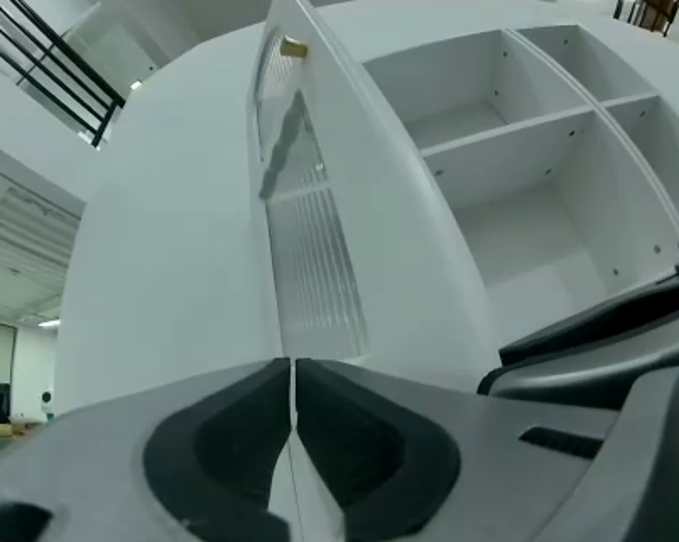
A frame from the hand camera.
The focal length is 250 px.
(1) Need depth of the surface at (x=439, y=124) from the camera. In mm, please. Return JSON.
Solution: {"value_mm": 665}
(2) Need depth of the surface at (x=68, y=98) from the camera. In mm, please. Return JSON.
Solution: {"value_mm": 985}
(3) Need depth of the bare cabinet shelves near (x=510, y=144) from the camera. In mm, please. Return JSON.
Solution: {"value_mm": 392}
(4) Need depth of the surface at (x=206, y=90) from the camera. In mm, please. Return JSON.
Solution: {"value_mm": 1042}
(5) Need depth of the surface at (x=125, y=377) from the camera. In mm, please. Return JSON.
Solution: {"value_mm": 645}
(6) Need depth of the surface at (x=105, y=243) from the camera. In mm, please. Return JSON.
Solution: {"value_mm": 851}
